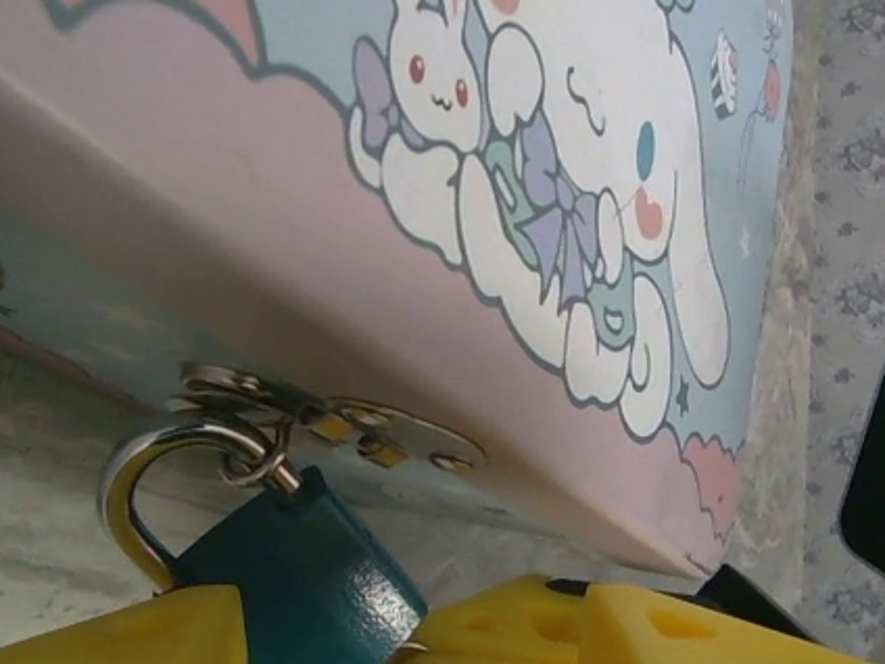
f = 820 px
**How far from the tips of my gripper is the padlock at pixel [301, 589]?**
0.5 in.

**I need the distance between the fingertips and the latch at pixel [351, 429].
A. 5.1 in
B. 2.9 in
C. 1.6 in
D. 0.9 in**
D. 0.9 in

